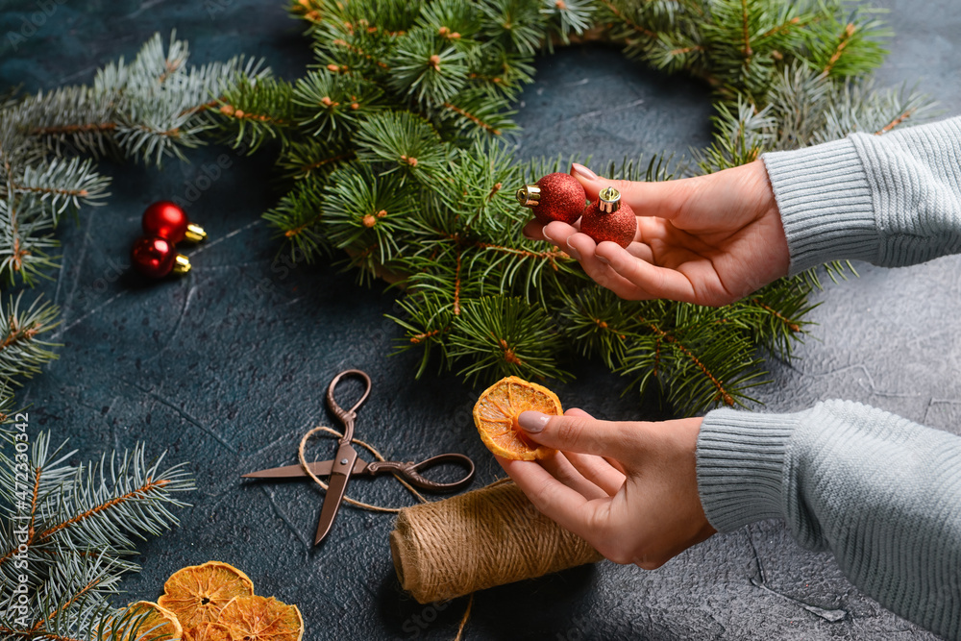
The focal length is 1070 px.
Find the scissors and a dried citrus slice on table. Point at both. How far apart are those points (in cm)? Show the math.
Scissors: at (362, 467), depth ≈ 81.1 cm
Dried citrus slice on table: at (203, 592), depth ≈ 75.5 cm
Difference in the image plane ≈ 13.4 cm
Depth difference = 81.1 − 75.5 = 5.6 cm
Distance = √(difference in the image plane² + depth difference²) = √(13.4² + 5.6²) = 14.5 cm
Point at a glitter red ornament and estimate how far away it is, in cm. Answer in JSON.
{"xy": [554, 198], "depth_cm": 75.8}
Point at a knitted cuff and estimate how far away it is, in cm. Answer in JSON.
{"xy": [824, 204], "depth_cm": 75.1}
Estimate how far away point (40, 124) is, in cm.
94.1
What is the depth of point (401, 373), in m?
0.862
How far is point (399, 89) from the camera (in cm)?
89.3
